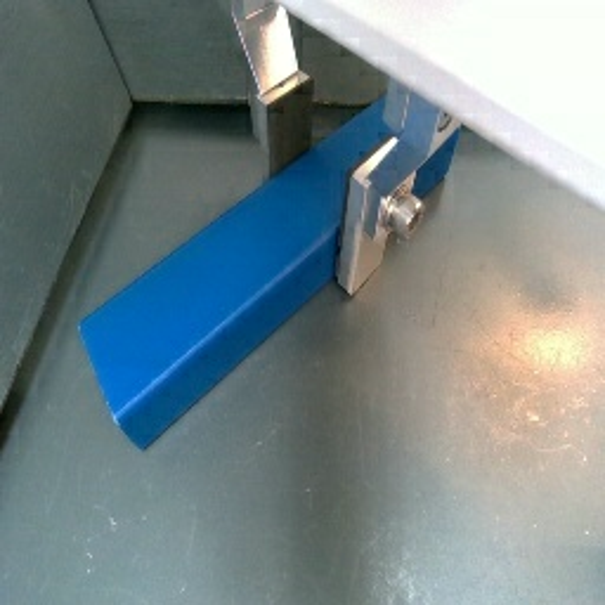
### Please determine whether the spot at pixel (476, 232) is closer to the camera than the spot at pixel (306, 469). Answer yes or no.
No.

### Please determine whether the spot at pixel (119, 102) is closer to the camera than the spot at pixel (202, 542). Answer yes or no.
No.

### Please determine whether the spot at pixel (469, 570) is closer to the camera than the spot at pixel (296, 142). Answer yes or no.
Yes.

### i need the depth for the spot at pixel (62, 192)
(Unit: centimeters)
Around 14.9cm.

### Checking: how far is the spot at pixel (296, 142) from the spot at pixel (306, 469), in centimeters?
Around 10.1cm.

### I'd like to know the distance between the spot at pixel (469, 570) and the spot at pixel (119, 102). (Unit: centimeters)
Around 20.2cm.

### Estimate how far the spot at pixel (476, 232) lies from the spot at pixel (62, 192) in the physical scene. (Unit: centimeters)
Around 17.0cm.

